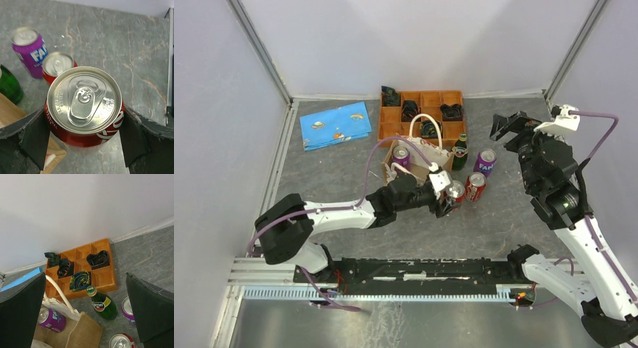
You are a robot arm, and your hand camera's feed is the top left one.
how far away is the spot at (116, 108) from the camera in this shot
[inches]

~4.0 in.

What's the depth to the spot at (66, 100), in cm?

~10.4 cm.

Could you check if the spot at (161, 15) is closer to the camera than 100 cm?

Yes.

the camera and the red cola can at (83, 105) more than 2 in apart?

Yes.

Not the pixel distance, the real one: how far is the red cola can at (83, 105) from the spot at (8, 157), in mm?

~53 mm.

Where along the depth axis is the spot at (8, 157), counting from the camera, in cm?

~6.0 cm.

